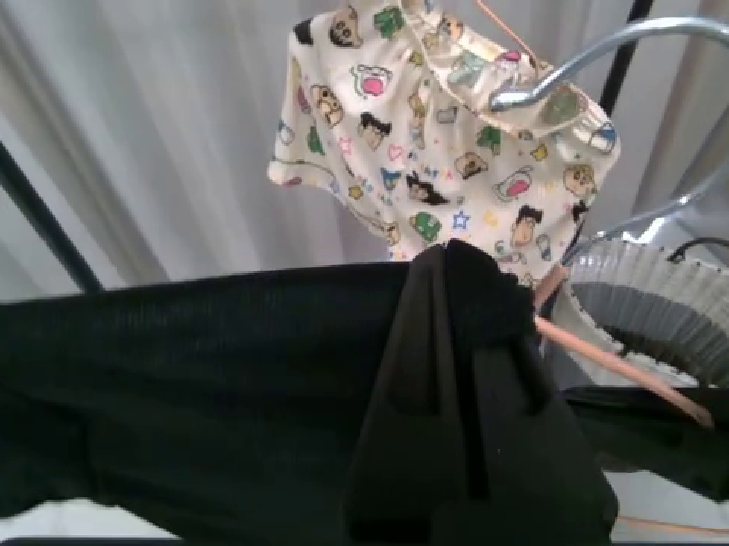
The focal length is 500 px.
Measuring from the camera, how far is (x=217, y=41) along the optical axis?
0.745 m

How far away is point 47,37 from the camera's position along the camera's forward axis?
0.688 m

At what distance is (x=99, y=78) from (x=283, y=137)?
0.272 metres

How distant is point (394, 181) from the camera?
679 mm

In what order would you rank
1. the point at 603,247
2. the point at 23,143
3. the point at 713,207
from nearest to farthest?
1. the point at 23,143
2. the point at 603,247
3. the point at 713,207

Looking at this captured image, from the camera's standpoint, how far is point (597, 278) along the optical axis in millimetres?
1135

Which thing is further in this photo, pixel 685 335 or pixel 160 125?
pixel 685 335

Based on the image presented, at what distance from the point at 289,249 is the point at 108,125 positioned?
41.0 centimetres

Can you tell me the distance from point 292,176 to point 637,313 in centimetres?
88.7

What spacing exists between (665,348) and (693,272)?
0.737 ft

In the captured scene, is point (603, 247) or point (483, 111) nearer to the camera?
point (483, 111)

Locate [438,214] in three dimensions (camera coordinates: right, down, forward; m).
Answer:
(0.106, -0.081, 0.692)

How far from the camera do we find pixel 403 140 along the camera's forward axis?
2.032 feet

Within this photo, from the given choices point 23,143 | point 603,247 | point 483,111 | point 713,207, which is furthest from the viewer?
point 713,207

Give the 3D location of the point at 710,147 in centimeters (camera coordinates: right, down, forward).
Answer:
(105.2, -38.2, 141.1)

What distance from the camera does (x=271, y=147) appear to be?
0.892 m

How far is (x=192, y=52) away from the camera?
2.446 ft

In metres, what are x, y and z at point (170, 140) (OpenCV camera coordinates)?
(-0.311, -0.215, 0.830)

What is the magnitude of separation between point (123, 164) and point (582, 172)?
706 millimetres

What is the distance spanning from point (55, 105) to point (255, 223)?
371mm

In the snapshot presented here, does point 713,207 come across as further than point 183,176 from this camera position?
Yes

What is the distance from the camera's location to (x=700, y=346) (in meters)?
1.084

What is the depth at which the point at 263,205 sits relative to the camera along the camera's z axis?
38.28 inches
